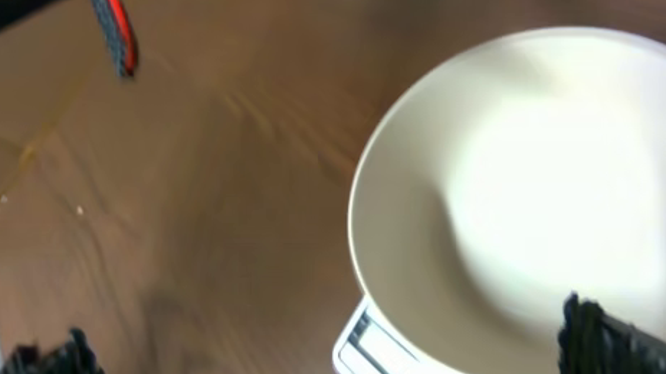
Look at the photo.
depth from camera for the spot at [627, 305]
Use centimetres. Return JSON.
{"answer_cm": 22.2}
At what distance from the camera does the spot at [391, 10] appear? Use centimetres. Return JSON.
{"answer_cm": 44.5}
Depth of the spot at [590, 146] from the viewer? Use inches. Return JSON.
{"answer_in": 10.1}
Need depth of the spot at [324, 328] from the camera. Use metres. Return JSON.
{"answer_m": 0.354}
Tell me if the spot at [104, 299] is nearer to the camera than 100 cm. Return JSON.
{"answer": true}
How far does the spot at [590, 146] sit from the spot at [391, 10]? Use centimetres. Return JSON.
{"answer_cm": 25.2}
